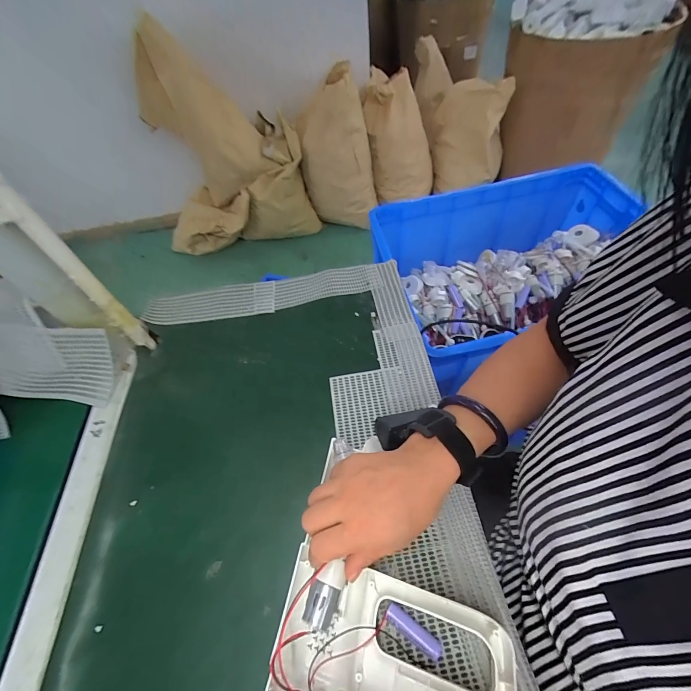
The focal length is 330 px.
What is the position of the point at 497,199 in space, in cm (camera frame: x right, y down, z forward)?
(34.0, -32.5, 74.5)

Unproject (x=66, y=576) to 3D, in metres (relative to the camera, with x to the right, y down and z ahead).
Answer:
(-0.274, 0.227, 0.327)

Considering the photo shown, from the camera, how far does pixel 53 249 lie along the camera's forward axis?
36.1 cm

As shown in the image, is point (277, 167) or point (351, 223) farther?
point (351, 223)

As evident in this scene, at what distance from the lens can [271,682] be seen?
257 mm

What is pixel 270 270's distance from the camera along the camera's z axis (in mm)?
1832

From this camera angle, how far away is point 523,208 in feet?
2.546

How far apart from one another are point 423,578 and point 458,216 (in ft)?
2.350

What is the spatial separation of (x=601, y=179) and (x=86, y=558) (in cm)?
102.5

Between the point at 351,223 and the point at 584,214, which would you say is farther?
the point at 351,223

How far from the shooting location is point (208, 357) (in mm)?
482

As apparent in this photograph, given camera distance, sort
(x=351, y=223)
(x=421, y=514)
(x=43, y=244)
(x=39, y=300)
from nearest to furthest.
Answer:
1. (x=421, y=514)
2. (x=43, y=244)
3. (x=39, y=300)
4. (x=351, y=223)

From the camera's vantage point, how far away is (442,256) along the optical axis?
857mm

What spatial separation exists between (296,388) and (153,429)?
186 mm

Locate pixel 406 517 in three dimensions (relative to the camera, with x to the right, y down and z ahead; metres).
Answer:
(0.048, 0.133, 0.259)

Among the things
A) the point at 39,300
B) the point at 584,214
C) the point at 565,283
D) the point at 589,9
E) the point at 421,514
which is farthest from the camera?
the point at 589,9

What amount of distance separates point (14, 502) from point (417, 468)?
64.6 centimetres

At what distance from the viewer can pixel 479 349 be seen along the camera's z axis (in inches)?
20.27

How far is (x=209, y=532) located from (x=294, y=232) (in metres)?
1.589

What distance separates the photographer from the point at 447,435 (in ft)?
0.976

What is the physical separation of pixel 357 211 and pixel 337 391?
56.00 inches

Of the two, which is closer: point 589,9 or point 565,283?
point 565,283

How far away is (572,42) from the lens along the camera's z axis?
1133 millimetres
